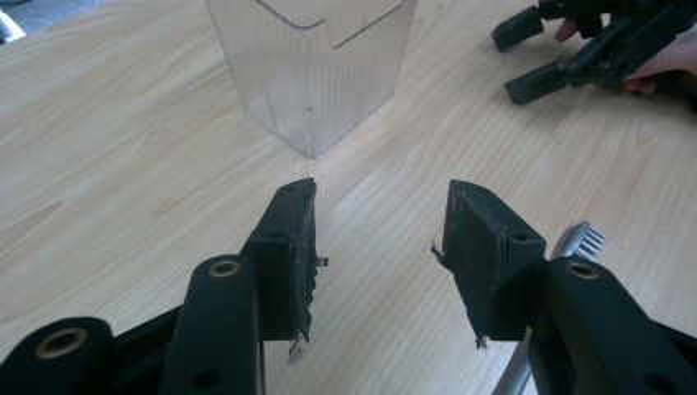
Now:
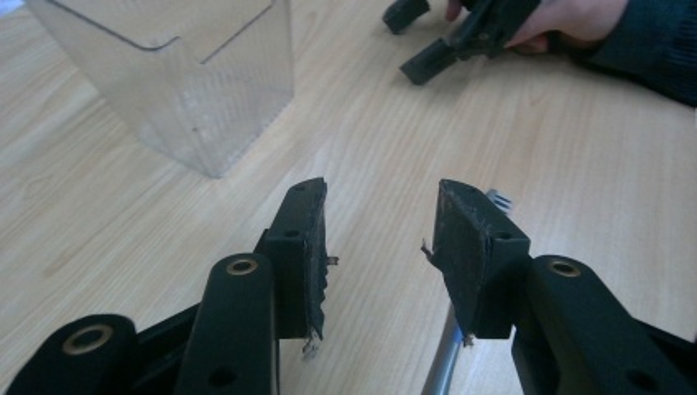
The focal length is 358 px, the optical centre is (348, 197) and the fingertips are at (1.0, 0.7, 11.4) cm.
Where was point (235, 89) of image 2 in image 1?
[351, 78]
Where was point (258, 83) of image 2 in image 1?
[370, 76]
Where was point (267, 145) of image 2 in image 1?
[361, 137]
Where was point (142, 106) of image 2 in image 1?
[263, 78]
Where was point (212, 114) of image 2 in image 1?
[323, 98]
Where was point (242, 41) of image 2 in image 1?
[372, 33]
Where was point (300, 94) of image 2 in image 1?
[399, 94]
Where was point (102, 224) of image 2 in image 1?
[205, 181]
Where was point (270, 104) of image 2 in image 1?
[373, 98]
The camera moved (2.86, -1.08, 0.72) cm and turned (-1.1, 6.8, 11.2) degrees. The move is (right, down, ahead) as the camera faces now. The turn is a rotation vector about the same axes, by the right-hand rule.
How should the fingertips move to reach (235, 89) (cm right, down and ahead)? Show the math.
Match in image 1: (351, 78)
Lens distortion: small
With the camera's turn undone = (351, 78) rotated by (1.1, -6.8, -11.2) degrees = (284, 75)
Disparity in x = 284 − 235 = 49 px
Pixels from centre = 284 − 348 = -64 px
Depth = (focal length × move right − pixels from centre × move ahead) ÷ disparity = (358 × 2.86 − (-64) × 0.72) ÷ 49 = (1023.88 − (-46.08)) ÷ 49 = 1069.96 ÷ 49 = 21.8 cm
Right of the camera = (x − centre x) × depth ÷ focal length = (235 − 348) × 21.8 ÷ 358 = -6.9 cm
Down from the camera = (y − centre y) × depth ÷ focal length = (89 − 197) × 21.8 ÷ 358 = -6.6 cm
From the fingertips = (right, down, depth) − fingertips = (-6.9, -6.6, 21.8) − (1.0, 0.7, 11.4) = (-7.9, -7.3, 10.4) cm
Would closing now pinch that exact spot? no
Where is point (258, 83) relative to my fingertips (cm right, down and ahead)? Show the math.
Match in image 1: (370, 76)
Lens distortion: small
With the camera's turn undone = (370, 76) rotated by (1.1, -6.8, -11.2) degrees = (303, 70)
Disparity in x = 303 − 258 = 45 px
Pixels from centre = 303 − 348 = -45 px
Depth = (focal length × move right − pixels from centre × move ahead) ÷ disparity = (358 × 2.86 − (-45) × 0.72) ÷ 45 = (1023.88 − (-32.4)) ÷ 45 = 1056.28 ÷ 45 = 23.5 cm
Right of the camera = (x − centre x) × depth ÷ focal length = (258 − 348) × 23.5 ÷ 358 = -5.9 cm
Down from the camera = (y − centre y) × depth ÷ focal length = (83 − 197) × 23.5 ÷ 358 = -7.5 cm
From the fingertips = (right, down, depth) − fingertips = (-5.9, -7.5, 23.5) − (1.0, 0.7, 11.4) = (-6.9, -8.2, 12.1) cm
Would closing now pinch that exact spot? no
